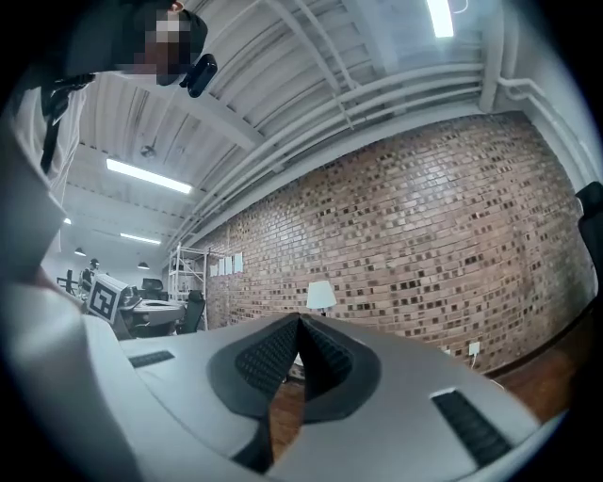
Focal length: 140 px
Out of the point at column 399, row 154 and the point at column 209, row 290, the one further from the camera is the point at column 209, row 290.
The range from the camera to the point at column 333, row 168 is 135 cm.
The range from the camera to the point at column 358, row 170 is 120 cm.
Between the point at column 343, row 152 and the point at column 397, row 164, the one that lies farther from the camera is the point at column 343, row 152.
